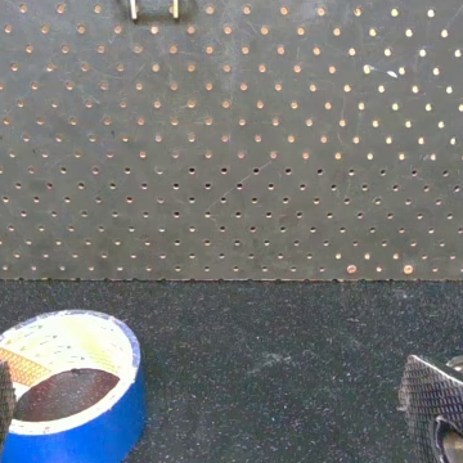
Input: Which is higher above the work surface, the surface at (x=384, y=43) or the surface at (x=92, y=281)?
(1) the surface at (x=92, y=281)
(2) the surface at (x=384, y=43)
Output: (2) the surface at (x=384, y=43)
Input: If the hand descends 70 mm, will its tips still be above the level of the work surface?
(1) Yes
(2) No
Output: (1) Yes
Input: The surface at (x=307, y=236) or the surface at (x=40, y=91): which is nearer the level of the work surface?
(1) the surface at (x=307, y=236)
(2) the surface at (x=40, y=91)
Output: (1) the surface at (x=307, y=236)
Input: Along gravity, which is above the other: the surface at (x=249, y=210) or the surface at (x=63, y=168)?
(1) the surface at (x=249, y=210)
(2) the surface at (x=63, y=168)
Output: (2) the surface at (x=63, y=168)
